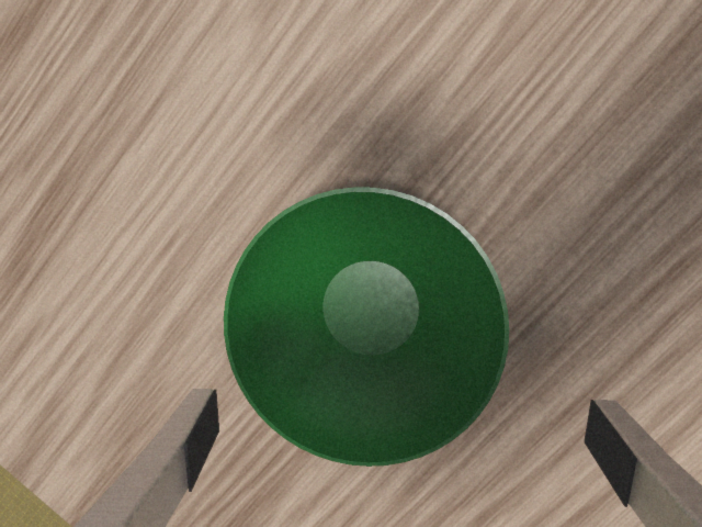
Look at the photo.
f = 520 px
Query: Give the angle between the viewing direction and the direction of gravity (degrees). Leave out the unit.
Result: 11
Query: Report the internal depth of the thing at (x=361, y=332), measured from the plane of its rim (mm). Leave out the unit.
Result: 40
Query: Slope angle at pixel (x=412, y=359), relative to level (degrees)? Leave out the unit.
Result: 43
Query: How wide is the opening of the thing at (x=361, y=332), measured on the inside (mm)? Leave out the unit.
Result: 109
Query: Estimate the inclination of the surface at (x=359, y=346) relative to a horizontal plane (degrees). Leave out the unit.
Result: 1
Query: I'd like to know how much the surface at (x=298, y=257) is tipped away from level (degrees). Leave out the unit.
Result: 48
